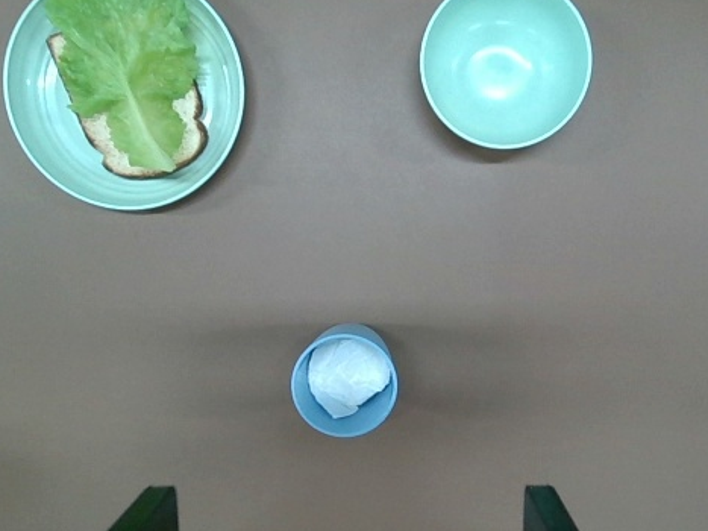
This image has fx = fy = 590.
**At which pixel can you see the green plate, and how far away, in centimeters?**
column 29, row 134, 51.6 centimeters

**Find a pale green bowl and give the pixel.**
column 507, row 58

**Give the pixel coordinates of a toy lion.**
I'd need a view that shows the toy lion, and this one doesn't.

